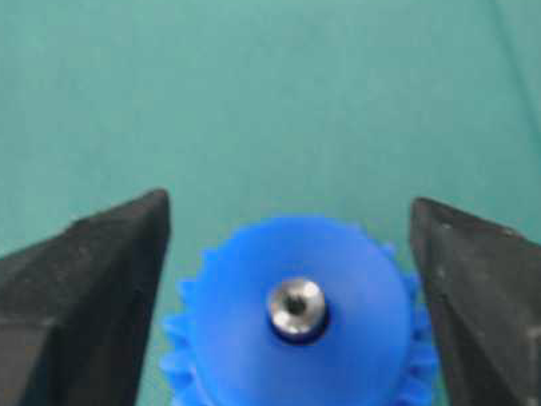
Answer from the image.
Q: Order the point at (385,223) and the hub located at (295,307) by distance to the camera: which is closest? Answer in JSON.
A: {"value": "hub located at (295,307)"}
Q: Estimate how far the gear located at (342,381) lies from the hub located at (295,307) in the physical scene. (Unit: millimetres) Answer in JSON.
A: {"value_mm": 18}
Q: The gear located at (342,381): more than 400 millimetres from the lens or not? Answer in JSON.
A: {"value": false}
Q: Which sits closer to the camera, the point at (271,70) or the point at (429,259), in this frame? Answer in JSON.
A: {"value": "point at (429,259)"}
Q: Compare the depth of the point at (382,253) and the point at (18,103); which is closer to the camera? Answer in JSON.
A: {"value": "point at (382,253)"}
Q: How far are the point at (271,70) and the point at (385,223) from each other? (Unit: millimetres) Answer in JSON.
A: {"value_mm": 64}
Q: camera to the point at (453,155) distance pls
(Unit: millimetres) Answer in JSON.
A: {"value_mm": 256}
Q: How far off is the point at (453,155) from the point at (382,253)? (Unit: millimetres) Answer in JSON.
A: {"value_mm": 73}
